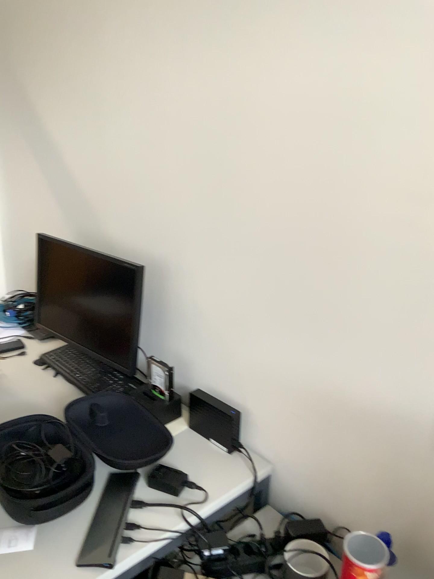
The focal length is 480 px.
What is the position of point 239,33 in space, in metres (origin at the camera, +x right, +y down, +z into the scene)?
(0.06, -0.59, 1.13)

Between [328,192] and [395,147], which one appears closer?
[395,147]

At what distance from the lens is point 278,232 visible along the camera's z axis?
1151 mm

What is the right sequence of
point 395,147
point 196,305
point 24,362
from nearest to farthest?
point 395,147 < point 196,305 < point 24,362

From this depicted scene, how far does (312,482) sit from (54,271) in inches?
44.3

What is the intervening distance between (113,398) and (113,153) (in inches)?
31.7

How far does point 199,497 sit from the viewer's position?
116 cm

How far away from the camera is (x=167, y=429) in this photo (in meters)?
1.39

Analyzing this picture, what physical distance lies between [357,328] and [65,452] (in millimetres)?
790

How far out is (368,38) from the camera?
90cm

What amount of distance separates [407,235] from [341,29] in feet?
1.39

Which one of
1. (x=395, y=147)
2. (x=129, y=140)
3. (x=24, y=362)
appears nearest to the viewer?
(x=395, y=147)

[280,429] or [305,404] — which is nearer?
[305,404]

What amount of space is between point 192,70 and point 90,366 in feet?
3.39

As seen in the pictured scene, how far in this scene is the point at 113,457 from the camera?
49.7 inches

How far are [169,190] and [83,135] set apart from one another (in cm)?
53

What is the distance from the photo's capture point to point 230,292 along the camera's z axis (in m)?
1.32

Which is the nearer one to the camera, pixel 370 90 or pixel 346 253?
pixel 370 90

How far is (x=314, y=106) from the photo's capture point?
39.8 inches

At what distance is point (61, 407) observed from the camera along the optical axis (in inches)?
59.8

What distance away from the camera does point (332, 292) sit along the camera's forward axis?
1.06 meters

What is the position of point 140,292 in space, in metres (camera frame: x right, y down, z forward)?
(-0.26, 0.03, 1.64)

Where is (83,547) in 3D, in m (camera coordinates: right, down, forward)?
(-0.28, 0.55, 1.00)
